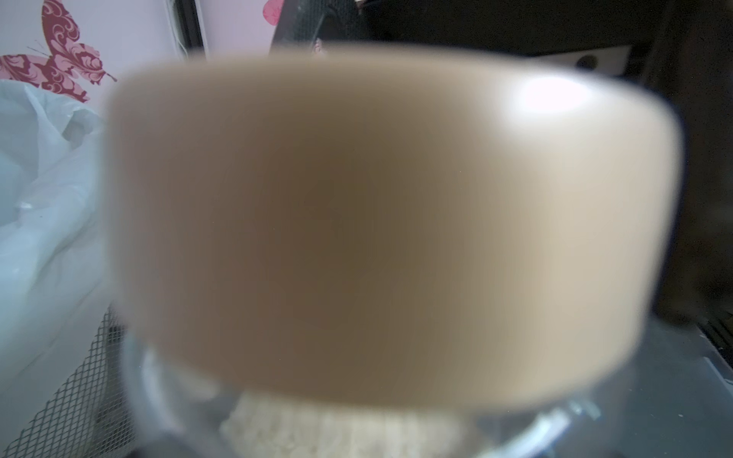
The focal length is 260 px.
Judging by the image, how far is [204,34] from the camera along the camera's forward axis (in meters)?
0.66

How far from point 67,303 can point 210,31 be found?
0.78m

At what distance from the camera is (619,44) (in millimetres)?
79

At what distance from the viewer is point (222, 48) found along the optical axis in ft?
2.19

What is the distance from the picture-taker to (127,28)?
0.54 meters

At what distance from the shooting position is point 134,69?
1.877 feet

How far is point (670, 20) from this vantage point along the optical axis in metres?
0.07

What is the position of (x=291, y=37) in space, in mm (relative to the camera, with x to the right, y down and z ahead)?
(-23, -51, 76)

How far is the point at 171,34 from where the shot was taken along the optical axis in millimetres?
630

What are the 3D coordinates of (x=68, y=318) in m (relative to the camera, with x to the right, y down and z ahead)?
(-0.132, 0.040, 0.112)

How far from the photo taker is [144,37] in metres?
0.57

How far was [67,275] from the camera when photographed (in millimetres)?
108

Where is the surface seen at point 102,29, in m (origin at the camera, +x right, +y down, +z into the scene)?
(-0.527, -0.351, 0.500)
